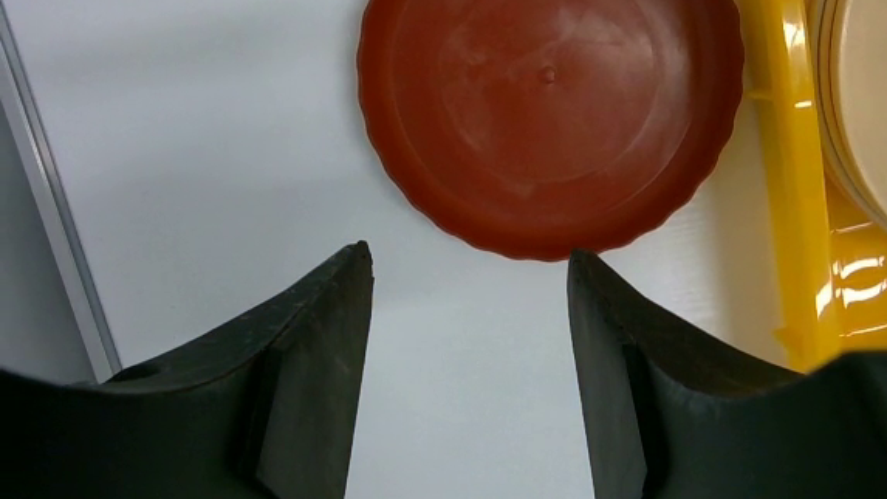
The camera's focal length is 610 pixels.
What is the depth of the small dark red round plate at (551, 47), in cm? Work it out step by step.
Physical size ~ 17.4 cm
Edge pixels: (360, 99), (738, 26)
Size in pixels = sqrt((738 - 360)**2 + (99 - 26)**2) = 385 px
Distance from the camera = focal length * physical size / size in pixels = 610 * 17.4 / 385 = 27.6 cm
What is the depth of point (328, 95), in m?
0.288
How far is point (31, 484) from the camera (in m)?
0.044
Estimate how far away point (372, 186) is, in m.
0.297
